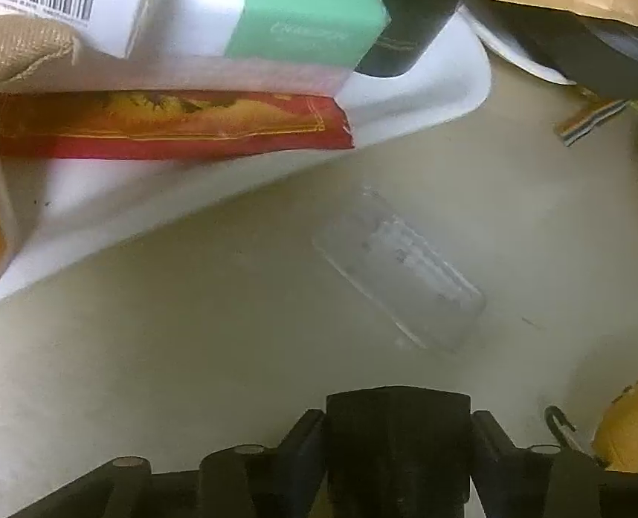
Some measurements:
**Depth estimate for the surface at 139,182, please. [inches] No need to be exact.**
roughly 7 in

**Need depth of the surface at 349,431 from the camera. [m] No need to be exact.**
roughly 0.14 m

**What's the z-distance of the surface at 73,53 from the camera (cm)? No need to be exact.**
roughly 11 cm

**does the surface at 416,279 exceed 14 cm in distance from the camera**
yes

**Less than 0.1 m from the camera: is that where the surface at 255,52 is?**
no

